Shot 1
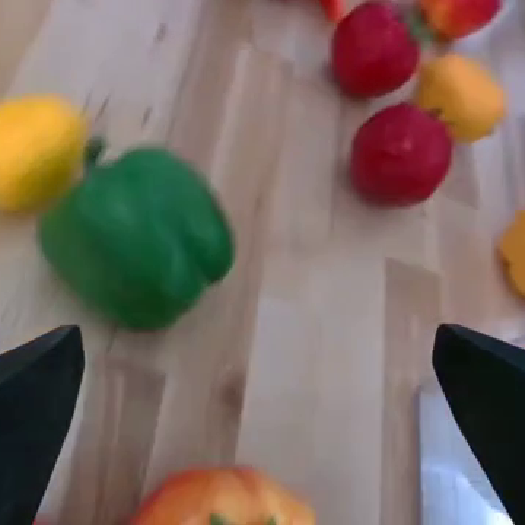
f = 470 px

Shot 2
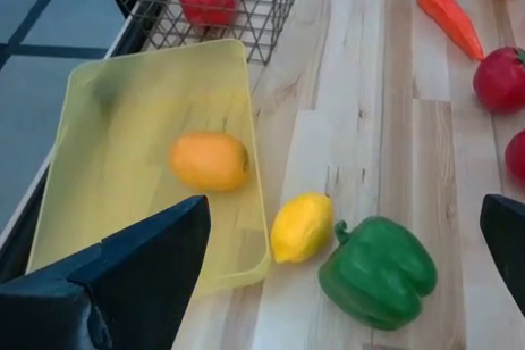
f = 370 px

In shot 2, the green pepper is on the right.
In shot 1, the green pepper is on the left.
